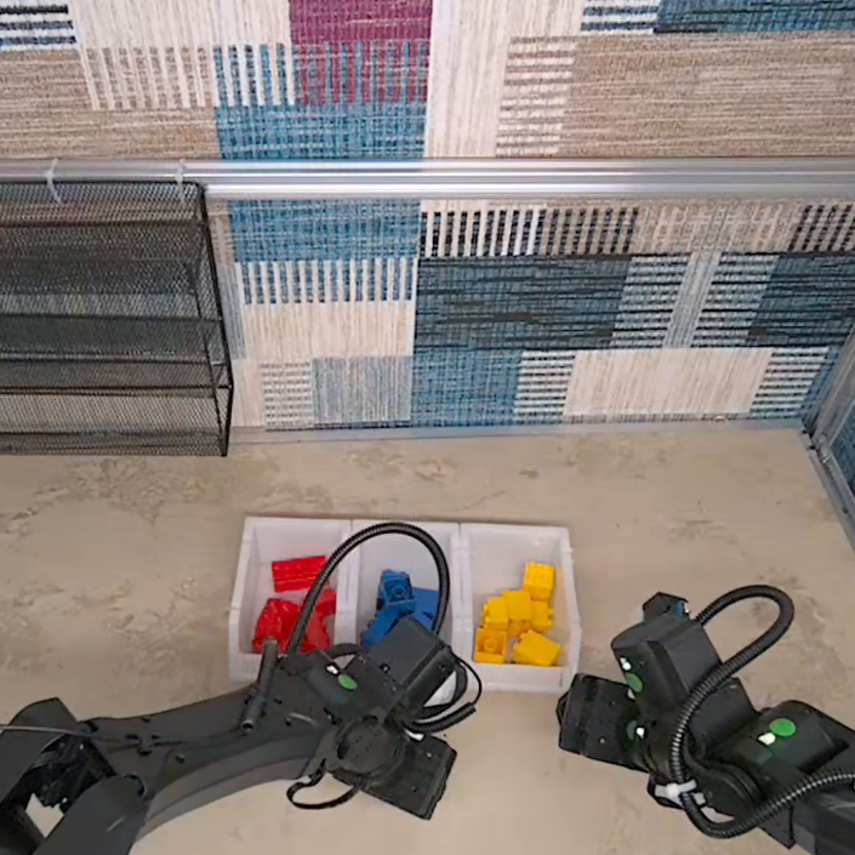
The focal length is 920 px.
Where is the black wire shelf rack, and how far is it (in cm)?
(41, 318), 111.8 cm
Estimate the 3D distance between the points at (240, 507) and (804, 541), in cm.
69.0
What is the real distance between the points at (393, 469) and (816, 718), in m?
0.674
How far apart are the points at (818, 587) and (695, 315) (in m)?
0.359
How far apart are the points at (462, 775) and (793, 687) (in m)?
0.378
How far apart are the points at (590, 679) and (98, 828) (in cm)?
45.3
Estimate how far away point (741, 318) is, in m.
1.145
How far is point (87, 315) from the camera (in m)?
1.123
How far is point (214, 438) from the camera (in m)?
1.072
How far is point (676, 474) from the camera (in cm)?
119.2
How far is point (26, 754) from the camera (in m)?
0.487
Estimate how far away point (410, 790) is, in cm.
78.7
